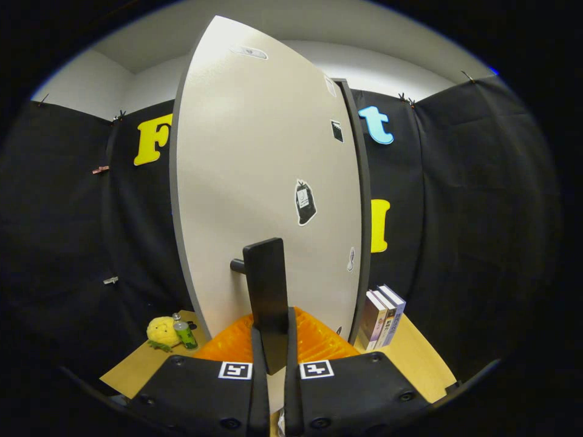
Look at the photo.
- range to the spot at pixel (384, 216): 36 inches
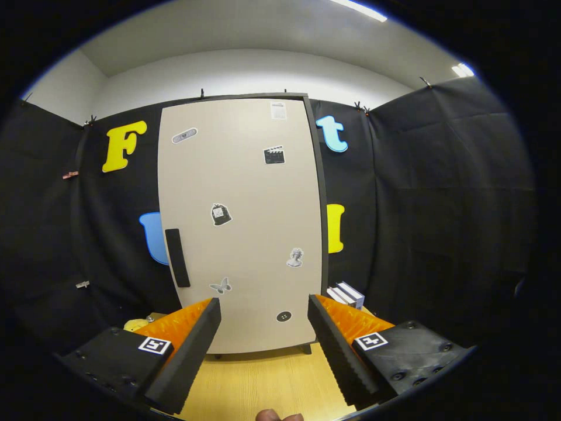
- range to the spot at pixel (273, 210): 15 inches
